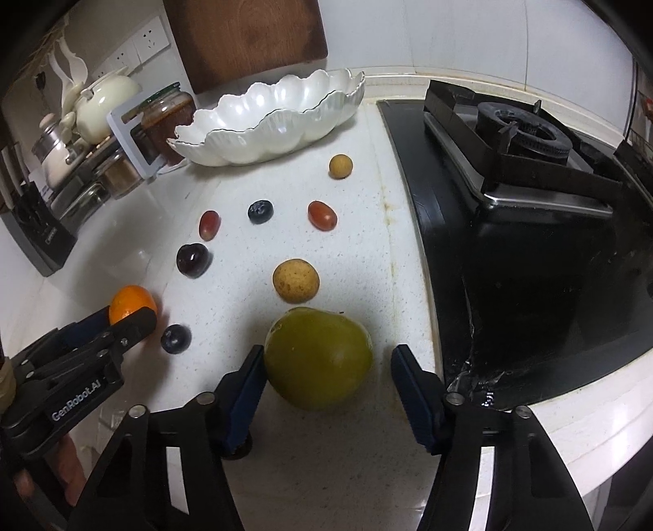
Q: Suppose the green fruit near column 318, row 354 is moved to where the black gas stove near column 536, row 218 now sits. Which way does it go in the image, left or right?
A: Right
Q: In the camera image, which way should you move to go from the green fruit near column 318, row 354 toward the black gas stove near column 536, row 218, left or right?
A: Right
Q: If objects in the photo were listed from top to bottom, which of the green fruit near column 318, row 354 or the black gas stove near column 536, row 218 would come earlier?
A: The black gas stove
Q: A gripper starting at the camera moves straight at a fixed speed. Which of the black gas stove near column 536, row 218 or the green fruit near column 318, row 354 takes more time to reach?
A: The black gas stove
